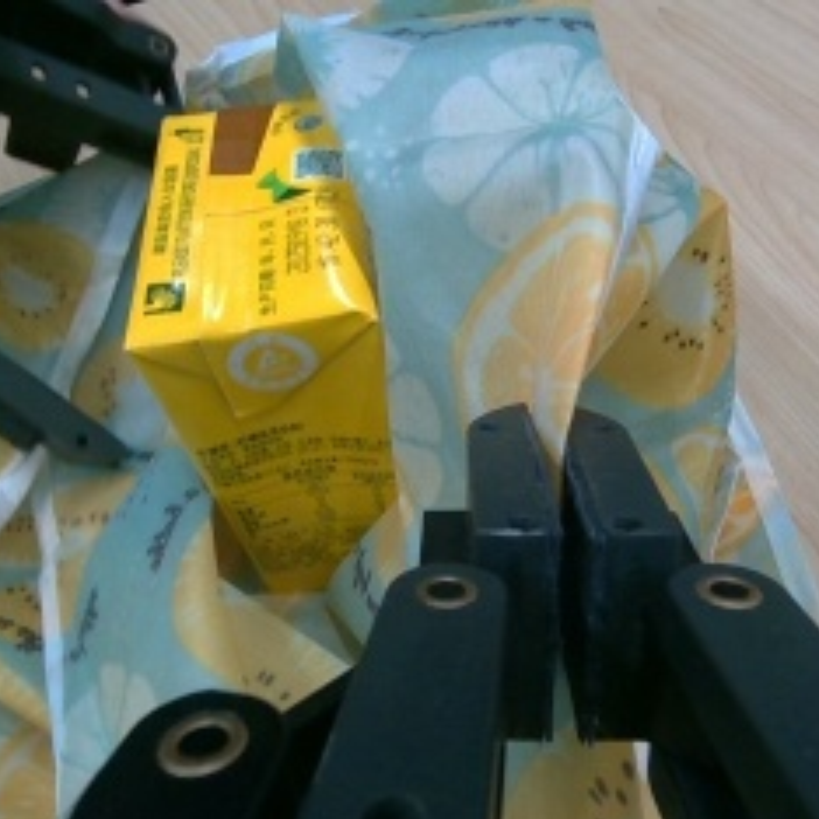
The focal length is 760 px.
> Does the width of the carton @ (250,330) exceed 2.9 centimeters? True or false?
true
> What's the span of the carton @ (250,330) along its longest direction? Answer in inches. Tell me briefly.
A ruler laid along the carton @ (250,330) would read about 4.3 inches.
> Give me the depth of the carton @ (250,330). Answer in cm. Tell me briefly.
The depth of the carton @ (250,330) is 11.9 centimeters.
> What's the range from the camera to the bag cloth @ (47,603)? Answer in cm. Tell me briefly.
The distance between the lens and the bag cloth @ (47,603) is 19.2 centimeters.
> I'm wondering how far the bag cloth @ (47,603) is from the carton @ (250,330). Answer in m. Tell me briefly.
The vector from the carton @ (250,330) to the bag cloth @ (47,603) has a length of 0.120 meters.
